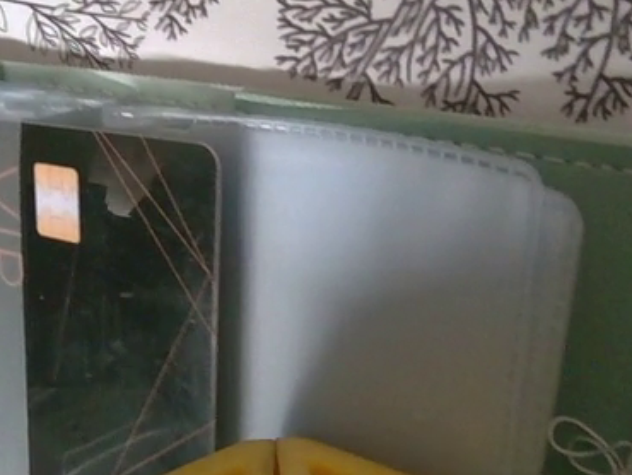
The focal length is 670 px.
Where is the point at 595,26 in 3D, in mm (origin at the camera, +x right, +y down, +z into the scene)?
(31, -23, 75)

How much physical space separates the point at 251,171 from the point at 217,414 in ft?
0.12

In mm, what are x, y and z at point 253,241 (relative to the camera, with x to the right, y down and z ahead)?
(-9, 1, 92)

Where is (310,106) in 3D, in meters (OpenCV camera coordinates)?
(-0.001, -0.017, 0.087)

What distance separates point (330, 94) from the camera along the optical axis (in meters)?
0.09

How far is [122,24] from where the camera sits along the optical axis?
0.10 meters

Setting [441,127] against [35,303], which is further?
[35,303]

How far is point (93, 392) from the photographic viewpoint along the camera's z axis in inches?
4.18

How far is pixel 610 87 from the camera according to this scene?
7.5 centimetres

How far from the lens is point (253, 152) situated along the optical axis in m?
0.09

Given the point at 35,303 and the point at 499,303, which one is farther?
the point at 35,303

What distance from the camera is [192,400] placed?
0.326 ft

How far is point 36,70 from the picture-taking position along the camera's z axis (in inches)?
4.13

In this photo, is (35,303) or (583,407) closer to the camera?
(583,407)

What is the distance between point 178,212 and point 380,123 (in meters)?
0.03

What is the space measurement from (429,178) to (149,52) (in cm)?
4.6

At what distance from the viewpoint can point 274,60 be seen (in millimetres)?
90

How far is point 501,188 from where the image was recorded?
78 millimetres

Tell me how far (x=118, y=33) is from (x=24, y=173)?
0.03m
